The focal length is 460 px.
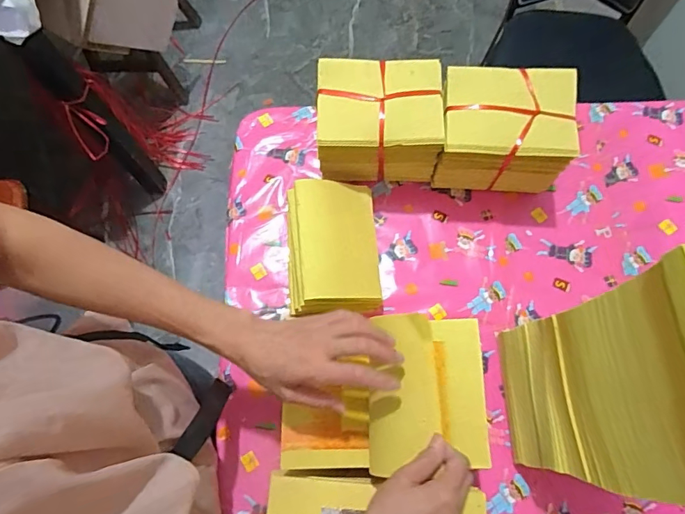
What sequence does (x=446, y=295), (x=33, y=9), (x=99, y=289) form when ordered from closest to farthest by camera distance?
(x=99, y=289)
(x=446, y=295)
(x=33, y=9)

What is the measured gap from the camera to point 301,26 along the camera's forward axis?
1.630 metres

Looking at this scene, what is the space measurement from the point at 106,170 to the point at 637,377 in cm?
178.1

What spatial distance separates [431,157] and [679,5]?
0.949 meters

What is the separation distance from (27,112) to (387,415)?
1.652m

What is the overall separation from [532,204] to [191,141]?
1.224m

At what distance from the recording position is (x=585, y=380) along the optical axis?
42.3 cm

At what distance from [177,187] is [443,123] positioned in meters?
1.147

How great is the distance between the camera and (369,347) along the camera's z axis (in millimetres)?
426

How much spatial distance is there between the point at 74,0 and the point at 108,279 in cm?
104.9

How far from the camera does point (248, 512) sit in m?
0.549

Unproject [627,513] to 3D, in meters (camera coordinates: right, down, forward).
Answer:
(0.346, 0.312, 0.553)

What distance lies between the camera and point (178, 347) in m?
0.688

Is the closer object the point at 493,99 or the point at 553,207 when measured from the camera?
the point at 493,99

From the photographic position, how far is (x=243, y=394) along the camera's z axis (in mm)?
603

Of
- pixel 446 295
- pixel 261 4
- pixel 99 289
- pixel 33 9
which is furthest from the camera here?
pixel 261 4

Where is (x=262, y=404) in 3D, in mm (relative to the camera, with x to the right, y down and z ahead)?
(-106, 194, 599)

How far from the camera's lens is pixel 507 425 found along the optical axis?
0.584 metres

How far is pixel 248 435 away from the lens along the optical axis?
0.584 meters

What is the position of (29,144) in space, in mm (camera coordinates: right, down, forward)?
(-1082, -389, 1575)

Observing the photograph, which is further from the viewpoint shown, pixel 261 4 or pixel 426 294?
pixel 261 4

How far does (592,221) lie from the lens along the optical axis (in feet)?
2.174

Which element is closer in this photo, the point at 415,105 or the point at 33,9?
the point at 415,105
